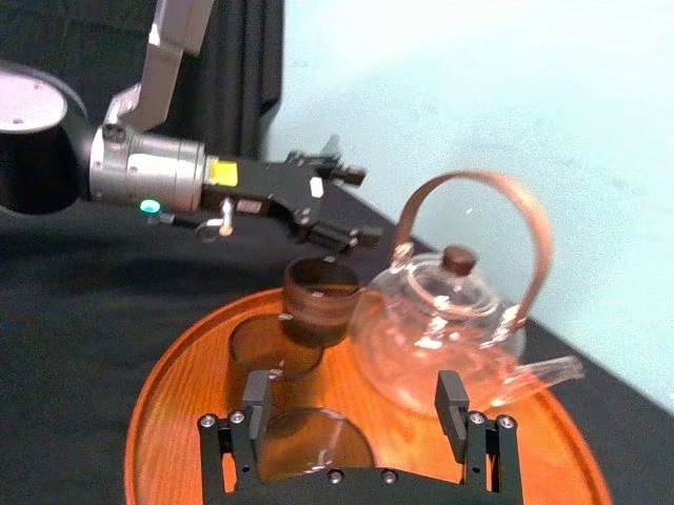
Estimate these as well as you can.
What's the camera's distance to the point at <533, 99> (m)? 0.484 m
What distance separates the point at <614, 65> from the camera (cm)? 41.2 cm
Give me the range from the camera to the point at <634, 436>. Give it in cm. 35.8 cm
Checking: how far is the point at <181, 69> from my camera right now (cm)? 92.5 cm
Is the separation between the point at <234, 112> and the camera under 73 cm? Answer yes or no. no
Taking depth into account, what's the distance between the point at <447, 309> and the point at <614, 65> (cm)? 31.8 cm
